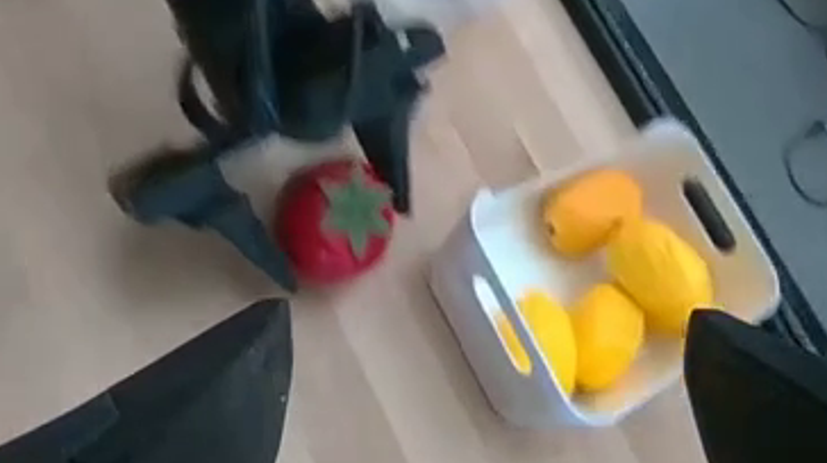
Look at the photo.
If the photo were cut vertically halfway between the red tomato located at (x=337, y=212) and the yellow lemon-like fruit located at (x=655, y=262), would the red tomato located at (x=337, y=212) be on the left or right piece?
Left
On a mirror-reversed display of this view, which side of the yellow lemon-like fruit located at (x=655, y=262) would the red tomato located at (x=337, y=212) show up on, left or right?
Right
